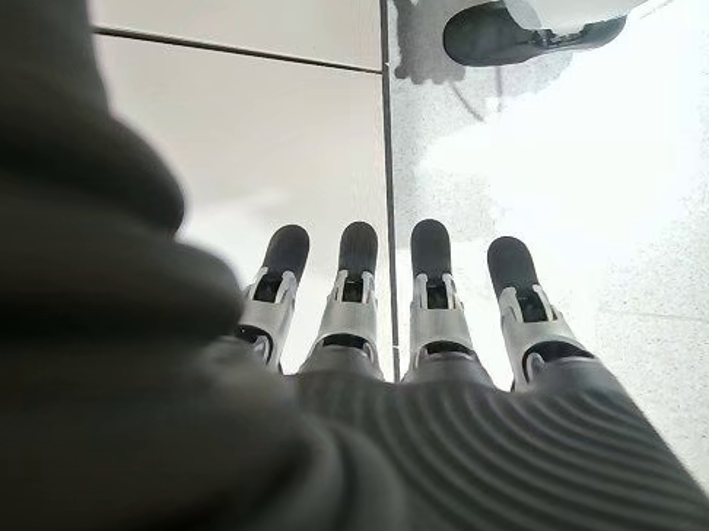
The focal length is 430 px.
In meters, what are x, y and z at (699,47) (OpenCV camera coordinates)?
(0.345, -0.218, 0.419)

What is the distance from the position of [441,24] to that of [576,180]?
0.790 feet

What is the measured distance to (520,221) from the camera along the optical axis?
54.3cm

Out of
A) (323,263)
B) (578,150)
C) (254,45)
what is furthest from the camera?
(578,150)

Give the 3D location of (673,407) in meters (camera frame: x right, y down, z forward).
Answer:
(0.402, 0.179, 0.552)

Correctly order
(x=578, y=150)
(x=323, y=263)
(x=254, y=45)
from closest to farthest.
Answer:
1. (x=254, y=45)
2. (x=323, y=263)
3. (x=578, y=150)

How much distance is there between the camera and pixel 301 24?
30.0 centimetres

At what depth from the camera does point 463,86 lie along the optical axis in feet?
1.67

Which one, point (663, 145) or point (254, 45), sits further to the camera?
point (663, 145)

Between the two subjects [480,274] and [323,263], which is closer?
[323,263]

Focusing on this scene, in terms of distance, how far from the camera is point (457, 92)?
512mm

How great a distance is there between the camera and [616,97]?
18.10 inches

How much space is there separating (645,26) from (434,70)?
0.714 feet

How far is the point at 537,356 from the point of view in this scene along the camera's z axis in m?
0.09

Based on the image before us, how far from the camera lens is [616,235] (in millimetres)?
511

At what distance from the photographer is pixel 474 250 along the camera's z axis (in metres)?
0.57

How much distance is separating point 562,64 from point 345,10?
25.7cm

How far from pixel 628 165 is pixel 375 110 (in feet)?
0.96

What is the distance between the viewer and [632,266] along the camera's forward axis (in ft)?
1.69

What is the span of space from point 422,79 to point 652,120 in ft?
0.84

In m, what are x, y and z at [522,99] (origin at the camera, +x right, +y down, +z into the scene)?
(0.194, -0.191, 0.491)

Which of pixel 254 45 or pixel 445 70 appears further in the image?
pixel 445 70

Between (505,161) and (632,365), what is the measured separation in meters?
0.31
